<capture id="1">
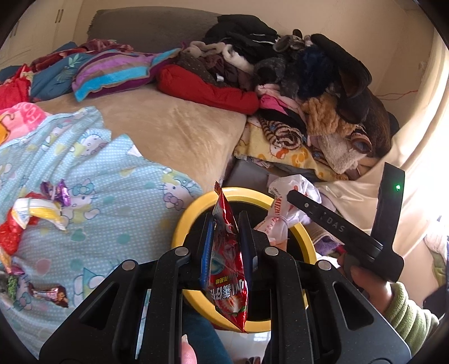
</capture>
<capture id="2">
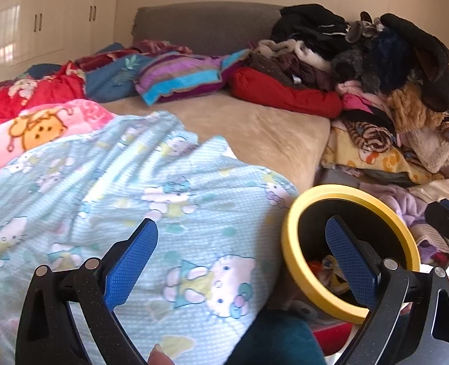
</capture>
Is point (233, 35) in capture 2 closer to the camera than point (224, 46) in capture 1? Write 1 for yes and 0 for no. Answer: 0
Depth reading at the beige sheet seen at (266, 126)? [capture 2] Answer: 645 millimetres.
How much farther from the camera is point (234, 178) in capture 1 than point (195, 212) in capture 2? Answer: 566 millimetres.
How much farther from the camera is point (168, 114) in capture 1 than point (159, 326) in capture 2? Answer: 378 millimetres.
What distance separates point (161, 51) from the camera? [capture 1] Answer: 1087 millimetres.
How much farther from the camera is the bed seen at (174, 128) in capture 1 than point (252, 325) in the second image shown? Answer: 247 millimetres.
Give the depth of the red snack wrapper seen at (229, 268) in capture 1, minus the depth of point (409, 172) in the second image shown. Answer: -523 millimetres.
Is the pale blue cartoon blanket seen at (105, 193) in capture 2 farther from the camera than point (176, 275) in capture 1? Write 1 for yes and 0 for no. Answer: 1
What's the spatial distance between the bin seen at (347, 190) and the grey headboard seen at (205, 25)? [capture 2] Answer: 1670 millimetres.
